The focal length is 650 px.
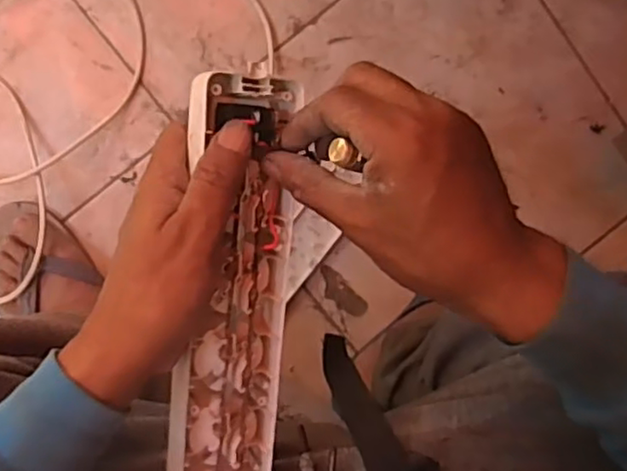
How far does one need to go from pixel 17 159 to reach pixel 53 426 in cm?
44.2

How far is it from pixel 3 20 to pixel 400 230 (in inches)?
21.05

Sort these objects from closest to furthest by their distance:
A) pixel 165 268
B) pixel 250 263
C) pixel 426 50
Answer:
pixel 165 268 < pixel 250 263 < pixel 426 50

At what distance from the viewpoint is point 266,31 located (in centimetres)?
67.7

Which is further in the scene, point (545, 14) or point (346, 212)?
point (545, 14)

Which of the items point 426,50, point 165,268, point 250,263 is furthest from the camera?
point 426,50

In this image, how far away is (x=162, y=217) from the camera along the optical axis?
300mm

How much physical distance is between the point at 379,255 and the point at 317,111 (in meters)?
0.074

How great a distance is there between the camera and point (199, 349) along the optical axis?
353 mm

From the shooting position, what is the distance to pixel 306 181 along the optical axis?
0.317m

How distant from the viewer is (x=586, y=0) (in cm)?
74.8

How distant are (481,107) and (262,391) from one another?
0.483 metres

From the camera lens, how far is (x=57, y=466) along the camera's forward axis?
285 millimetres

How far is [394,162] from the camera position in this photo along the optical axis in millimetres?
282

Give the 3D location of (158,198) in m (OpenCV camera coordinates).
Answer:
(-0.075, -0.018, 0.309)

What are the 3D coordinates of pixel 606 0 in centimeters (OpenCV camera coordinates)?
(32.6, -26.3, 75.0)

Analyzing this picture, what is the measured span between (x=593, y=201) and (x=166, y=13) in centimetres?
52.6

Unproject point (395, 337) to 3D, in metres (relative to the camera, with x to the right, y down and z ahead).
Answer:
(0.082, 0.103, 0.675)

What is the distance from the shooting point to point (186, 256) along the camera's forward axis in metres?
0.295

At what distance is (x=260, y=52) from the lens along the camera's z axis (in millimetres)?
681

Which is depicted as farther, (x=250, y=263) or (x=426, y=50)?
(x=426, y=50)

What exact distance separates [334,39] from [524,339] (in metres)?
0.479
